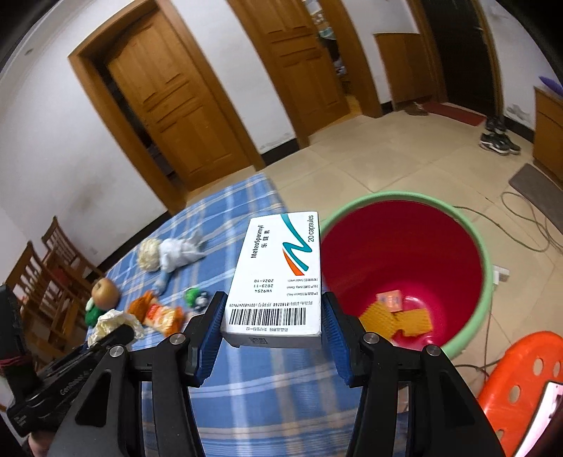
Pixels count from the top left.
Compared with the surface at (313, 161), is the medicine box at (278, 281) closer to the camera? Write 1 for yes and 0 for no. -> 1
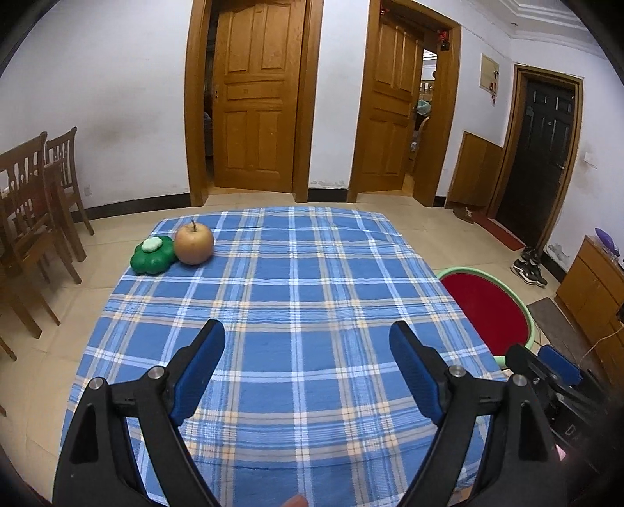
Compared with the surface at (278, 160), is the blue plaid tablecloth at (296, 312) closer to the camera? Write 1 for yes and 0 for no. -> 1
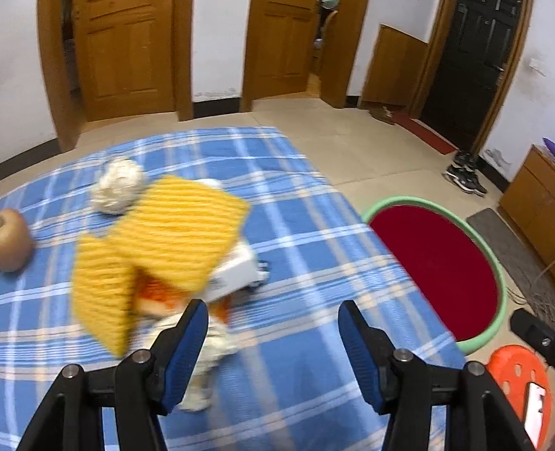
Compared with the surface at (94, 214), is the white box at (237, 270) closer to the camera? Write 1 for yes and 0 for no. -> 1
